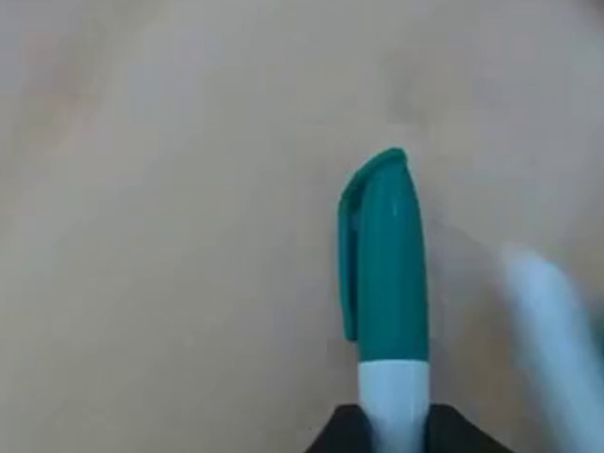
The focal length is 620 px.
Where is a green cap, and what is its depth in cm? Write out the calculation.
Location: (383, 239)
Edge pixels: (375, 156), (386, 358)
Apparent size = √((386 − 375)² + (358 − 156)²) = 202 px
True size ≈ 3.5 cm
Distance = focal length × true size / apparent size = 620 × 3.5 / 202 = 10.7 cm
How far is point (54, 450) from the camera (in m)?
0.11
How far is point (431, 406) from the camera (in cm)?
10.5
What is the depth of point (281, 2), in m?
0.12
